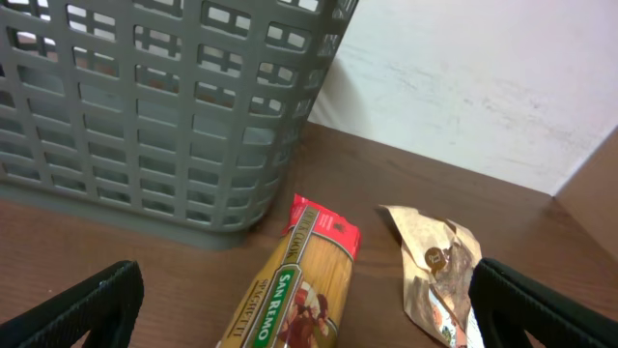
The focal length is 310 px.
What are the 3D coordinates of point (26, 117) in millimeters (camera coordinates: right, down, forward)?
(-189, -37, 210)

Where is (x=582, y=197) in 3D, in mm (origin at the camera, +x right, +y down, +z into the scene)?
(540, 49, 605)

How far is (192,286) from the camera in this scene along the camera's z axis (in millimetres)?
268

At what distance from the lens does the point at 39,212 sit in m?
0.282

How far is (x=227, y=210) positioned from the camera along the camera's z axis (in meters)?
0.260

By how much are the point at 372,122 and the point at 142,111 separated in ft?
1.577

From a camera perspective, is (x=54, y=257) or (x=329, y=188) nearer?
(x=54, y=257)

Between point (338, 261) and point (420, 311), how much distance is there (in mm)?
85

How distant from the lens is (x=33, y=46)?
18.1 cm

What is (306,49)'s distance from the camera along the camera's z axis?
0.176 metres

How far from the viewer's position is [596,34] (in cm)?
51.1

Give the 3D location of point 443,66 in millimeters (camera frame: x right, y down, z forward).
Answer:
(244, -189, 554)

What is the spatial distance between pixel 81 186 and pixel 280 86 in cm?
19.2

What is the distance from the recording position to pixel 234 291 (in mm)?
275

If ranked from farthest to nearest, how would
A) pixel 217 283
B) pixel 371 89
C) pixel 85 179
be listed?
pixel 371 89 → pixel 217 283 → pixel 85 179

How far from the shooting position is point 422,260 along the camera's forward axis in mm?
351

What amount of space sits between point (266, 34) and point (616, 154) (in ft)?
2.356

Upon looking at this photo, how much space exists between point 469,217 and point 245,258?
367 mm

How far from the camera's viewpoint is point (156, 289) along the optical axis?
0.256m

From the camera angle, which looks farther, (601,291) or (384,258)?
(601,291)

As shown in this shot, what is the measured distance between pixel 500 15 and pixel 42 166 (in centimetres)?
63.7

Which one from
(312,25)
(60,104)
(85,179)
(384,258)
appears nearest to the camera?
(312,25)

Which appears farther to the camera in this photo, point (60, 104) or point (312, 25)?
point (60, 104)
